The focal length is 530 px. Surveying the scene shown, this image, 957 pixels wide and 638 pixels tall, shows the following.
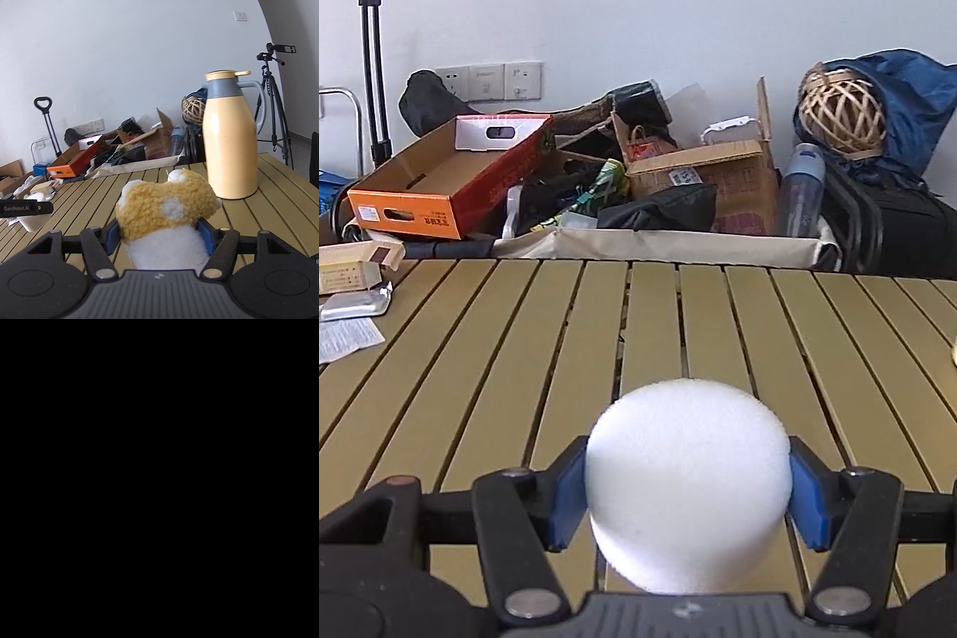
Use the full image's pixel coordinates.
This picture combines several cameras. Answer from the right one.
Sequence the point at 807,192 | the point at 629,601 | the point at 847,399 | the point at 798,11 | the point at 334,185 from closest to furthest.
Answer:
the point at 629,601 < the point at 847,399 < the point at 807,192 < the point at 798,11 < the point at 334,185

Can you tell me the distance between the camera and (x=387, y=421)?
1.322ft

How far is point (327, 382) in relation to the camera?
449mm

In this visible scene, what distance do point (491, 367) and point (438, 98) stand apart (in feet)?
2.721

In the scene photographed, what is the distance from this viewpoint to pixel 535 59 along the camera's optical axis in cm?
108.5

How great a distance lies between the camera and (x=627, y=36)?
105.6 cm

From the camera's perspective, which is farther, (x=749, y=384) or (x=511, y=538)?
(x=749, y=384)

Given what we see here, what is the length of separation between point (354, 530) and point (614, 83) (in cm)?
117.4

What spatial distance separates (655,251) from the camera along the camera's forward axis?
0.731 meters

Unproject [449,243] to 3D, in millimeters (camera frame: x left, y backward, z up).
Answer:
(281, -747, 111)

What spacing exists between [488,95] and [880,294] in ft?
3.154

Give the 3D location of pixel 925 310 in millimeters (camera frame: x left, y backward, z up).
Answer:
(-353, -587, 10)

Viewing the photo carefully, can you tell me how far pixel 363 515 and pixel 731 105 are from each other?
1.188m

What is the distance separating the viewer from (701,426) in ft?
0.426

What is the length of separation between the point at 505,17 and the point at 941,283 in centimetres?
104.2

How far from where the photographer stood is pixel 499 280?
0.648 metres

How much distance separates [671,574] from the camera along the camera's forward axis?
12.0 cm

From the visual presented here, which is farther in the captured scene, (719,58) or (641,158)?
(719,58)

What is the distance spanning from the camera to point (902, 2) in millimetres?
966

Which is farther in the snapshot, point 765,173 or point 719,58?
point 719,58

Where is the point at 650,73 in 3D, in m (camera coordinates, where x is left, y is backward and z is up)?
(-0.020, -1.094, 0.550)

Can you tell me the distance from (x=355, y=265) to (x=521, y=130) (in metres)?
0.481

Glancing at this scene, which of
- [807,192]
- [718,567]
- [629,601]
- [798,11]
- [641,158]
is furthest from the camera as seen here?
[798,11]
